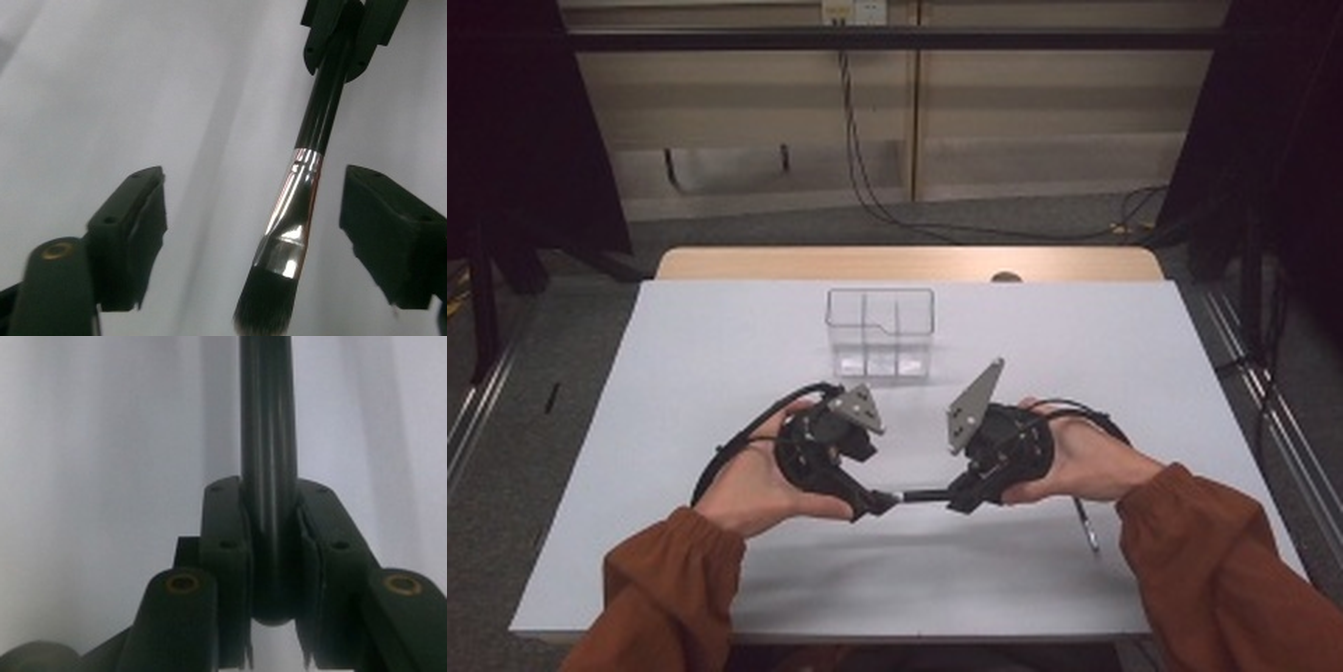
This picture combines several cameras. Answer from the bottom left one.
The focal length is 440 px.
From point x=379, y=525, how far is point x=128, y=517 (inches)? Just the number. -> 4
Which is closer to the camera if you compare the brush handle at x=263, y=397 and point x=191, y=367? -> brush handle at x=263, y=397
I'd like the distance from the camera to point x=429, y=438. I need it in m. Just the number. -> 0.16
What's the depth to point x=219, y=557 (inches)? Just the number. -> 3
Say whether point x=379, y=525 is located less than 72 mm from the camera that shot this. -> nope
